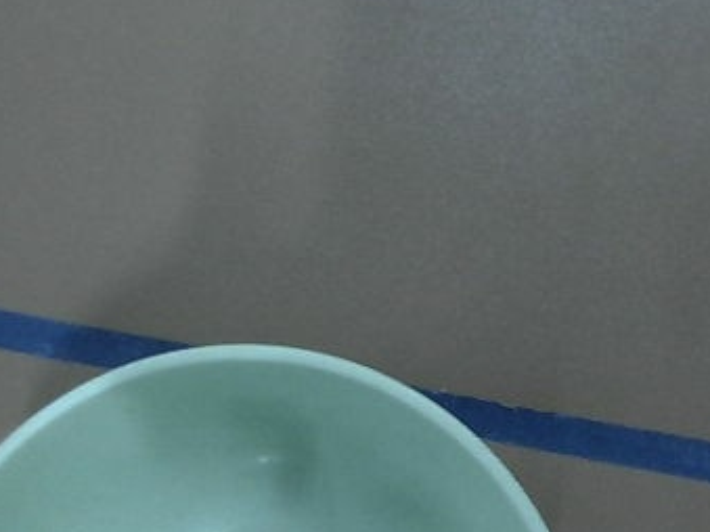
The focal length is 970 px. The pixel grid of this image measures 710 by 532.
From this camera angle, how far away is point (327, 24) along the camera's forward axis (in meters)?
0.255

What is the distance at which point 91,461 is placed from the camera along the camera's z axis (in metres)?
0.210

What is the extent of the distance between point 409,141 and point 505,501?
0.100m

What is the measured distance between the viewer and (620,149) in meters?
0.245

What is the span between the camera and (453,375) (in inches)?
9.54

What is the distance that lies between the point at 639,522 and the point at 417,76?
0.126m

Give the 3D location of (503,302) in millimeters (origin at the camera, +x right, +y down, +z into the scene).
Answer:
(38, 9, 243)

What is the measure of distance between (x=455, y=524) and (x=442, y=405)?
0.121ft

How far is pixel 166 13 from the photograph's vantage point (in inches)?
10.21

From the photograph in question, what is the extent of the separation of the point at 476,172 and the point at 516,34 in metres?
0.038

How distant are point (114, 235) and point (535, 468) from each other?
122mm

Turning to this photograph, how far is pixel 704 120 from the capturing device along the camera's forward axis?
0.244 meters

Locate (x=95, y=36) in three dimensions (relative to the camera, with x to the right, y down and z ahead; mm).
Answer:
(-68, -60, 260)

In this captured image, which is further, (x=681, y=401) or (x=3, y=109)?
(x=3, y=109)

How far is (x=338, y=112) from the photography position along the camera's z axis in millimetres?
252

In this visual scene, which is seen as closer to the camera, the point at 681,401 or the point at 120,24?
the point at 681,401

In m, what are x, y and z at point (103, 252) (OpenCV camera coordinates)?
(-0.064, -0.003, 0.253)

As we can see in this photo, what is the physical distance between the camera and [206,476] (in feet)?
0.748

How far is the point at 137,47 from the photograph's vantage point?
10.19 inches

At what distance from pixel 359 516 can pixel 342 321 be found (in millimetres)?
48
